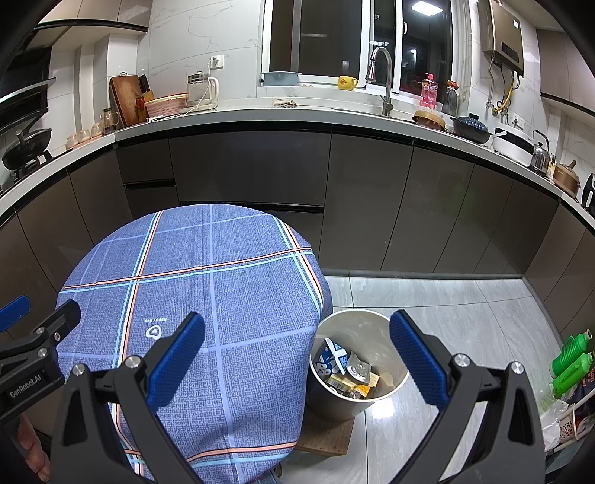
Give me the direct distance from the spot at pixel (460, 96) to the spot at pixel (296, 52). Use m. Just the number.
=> 1.151
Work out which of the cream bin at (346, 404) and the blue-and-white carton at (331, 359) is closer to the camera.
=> cream bin
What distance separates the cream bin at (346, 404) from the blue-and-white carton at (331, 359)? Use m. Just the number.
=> 0.136
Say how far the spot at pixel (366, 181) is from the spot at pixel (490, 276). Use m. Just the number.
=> 1.145
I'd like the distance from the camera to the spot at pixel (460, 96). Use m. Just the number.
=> 1.012
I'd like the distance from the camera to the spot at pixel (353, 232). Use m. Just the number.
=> 1.016
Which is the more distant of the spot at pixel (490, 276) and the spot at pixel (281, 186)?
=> spot at pixel (490, 276)
